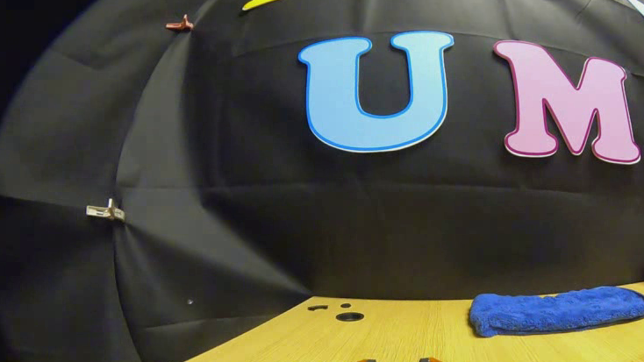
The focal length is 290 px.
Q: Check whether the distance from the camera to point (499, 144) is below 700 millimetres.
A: yep
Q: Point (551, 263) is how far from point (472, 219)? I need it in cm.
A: 22 centimetres
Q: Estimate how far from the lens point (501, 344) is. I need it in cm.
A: 27 centimetres
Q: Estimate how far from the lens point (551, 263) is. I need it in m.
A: 0.42 metres
